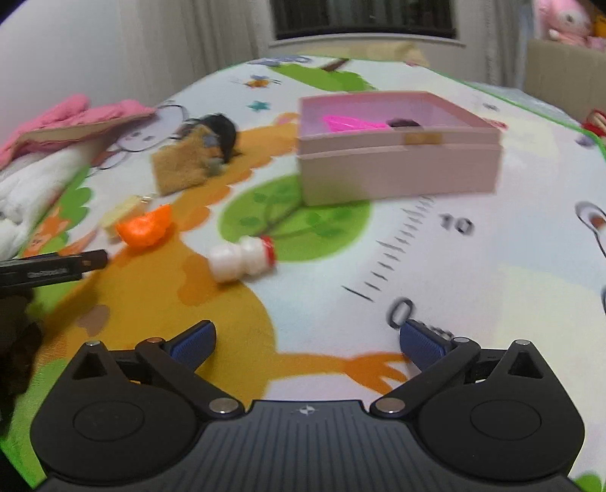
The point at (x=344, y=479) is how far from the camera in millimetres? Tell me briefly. Approximately 35 mm.
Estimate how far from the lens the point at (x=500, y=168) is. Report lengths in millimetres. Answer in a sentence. It's roughly 276 mm from the lens.
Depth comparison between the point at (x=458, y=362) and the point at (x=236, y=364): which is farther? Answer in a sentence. I'd go with the point at (x=236, y=364).
